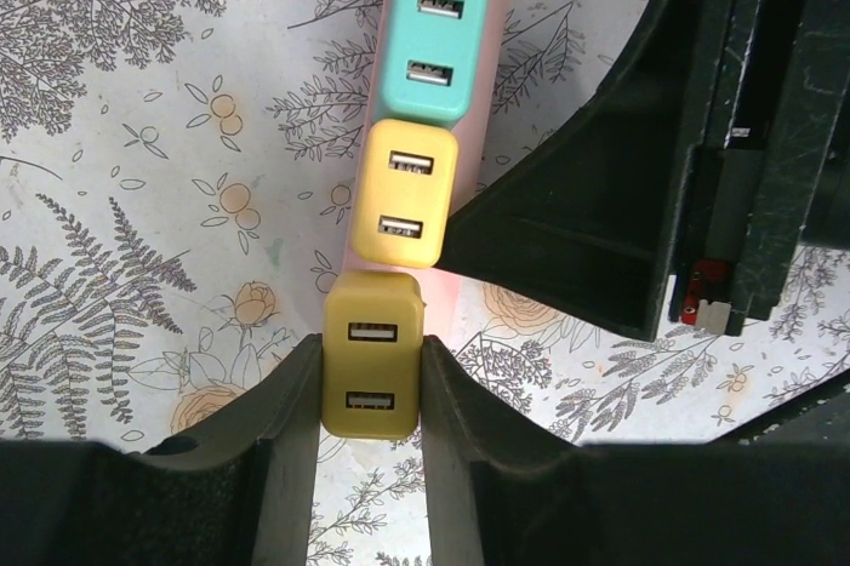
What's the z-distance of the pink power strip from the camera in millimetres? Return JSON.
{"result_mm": 193}
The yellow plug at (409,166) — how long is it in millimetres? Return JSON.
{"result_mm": 40}
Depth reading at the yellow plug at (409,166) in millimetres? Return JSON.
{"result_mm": 146}
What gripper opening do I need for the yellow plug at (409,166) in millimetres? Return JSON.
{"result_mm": 26}
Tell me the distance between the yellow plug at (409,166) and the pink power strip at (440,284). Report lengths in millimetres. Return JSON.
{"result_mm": 59}
